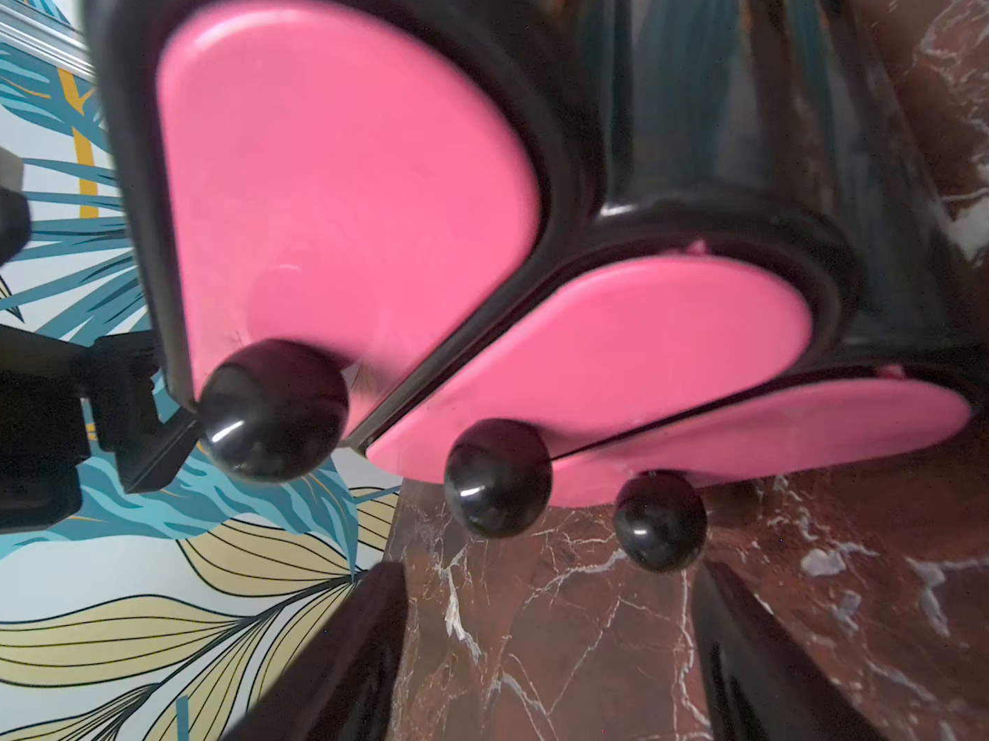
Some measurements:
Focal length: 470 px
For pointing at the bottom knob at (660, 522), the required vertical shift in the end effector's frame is down.
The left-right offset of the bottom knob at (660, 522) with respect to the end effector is 4cm right.
